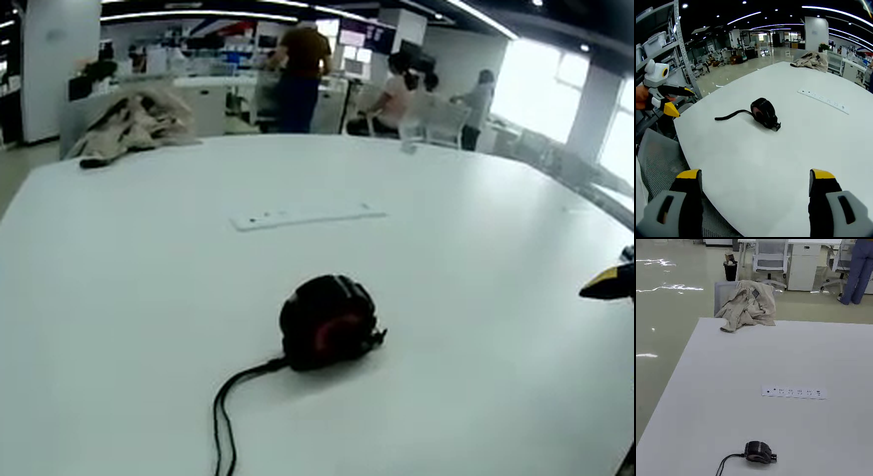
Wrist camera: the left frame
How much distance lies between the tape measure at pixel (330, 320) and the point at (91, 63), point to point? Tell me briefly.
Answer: Approximately 3960 mm.
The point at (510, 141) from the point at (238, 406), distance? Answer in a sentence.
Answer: I get 5293 mm.
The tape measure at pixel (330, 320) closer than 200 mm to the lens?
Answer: No
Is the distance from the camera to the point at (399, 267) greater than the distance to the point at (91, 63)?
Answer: No
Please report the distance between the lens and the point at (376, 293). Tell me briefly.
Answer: Close to 458 mm.
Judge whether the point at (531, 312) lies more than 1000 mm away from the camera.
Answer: No
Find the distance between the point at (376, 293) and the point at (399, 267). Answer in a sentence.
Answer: My estimate is 85 mm.
